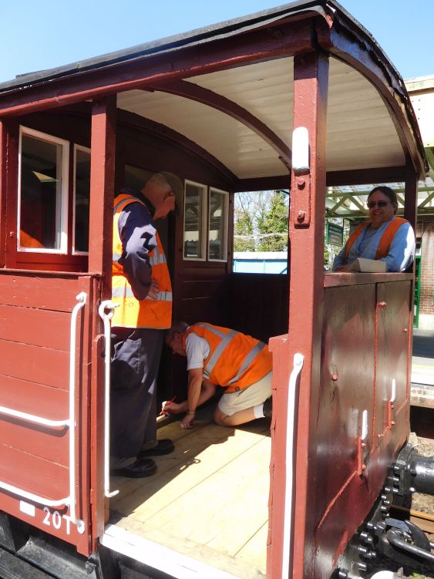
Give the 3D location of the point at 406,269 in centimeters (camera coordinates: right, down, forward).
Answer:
(149, -16, 368)

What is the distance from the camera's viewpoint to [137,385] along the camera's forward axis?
2904 millimetres

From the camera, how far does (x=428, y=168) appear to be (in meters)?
4.03

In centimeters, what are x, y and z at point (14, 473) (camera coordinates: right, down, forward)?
(-108, 98, 250)

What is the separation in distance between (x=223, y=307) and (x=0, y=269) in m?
2.75

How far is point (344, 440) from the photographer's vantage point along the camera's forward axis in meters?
2.26

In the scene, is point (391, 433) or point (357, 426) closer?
point (357, 426)

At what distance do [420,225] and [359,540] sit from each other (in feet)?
50.6

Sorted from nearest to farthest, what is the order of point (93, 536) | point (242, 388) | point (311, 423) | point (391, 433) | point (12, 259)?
point (311, 423) < point (93, 536) < point (12, 259) < point (391, 433) < point (242, 388)

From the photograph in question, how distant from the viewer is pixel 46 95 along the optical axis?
7.64 ft

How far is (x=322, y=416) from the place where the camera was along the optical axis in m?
1.92

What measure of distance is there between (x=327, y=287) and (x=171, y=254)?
250 centimetres

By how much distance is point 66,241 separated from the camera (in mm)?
3109

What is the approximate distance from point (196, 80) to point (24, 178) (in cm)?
123

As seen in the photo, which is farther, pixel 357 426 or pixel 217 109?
pixel 217 109

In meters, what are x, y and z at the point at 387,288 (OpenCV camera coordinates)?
(1.06, 0.00, 2.92)

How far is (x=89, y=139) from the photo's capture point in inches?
129

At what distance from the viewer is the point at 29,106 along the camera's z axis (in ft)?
7.83

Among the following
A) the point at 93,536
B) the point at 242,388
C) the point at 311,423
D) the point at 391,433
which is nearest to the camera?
the point at 311,423

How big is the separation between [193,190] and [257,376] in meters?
1.83

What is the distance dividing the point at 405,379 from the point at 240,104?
2391 millimetres

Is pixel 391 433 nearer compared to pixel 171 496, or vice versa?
pixel 171 496

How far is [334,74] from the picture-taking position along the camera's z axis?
2413 millimetres
